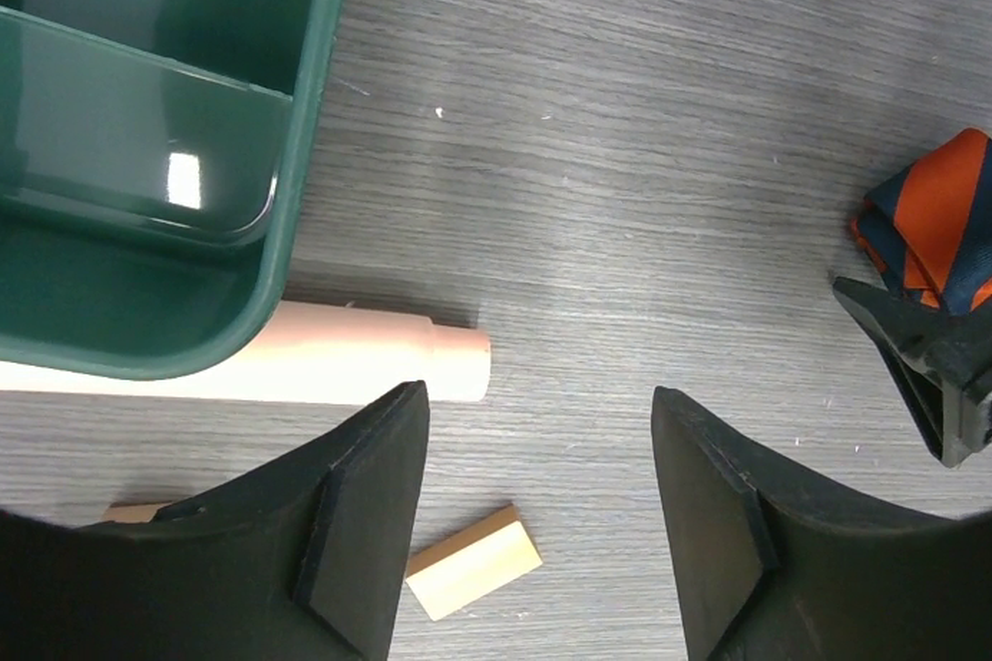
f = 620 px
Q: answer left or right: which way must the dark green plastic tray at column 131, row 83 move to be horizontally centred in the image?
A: right
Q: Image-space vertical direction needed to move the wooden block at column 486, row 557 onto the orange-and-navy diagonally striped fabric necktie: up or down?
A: up
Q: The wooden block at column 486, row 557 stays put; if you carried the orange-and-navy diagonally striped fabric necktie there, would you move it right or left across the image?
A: left
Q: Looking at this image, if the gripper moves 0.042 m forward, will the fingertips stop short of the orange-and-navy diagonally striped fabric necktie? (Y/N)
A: Y
